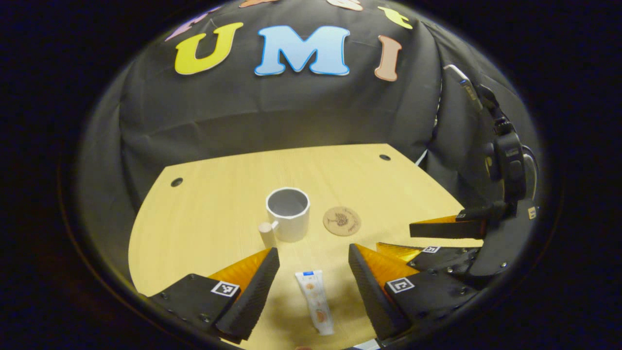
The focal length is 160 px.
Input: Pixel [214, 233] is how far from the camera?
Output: 29.5 centimeters
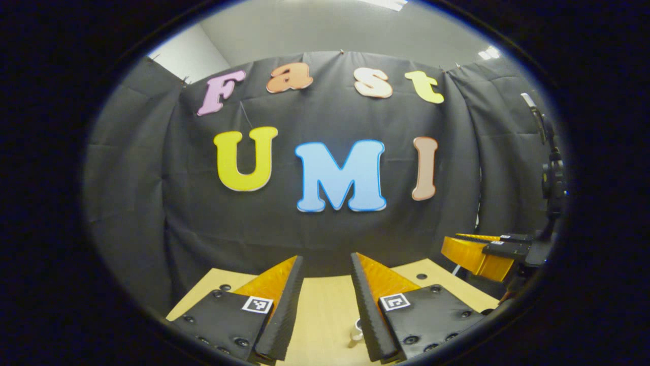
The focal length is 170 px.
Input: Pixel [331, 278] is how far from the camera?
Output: 47.5 centimeters
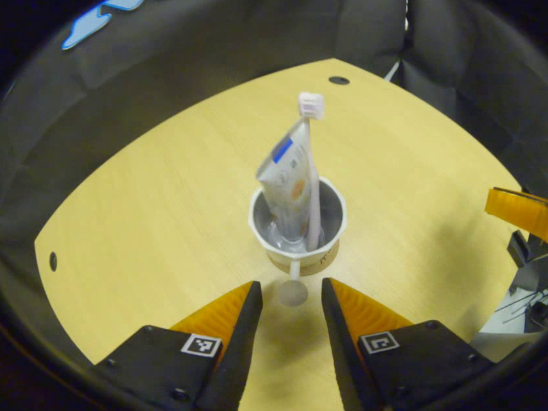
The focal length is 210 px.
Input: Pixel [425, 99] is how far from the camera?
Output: 56.7 centimeters
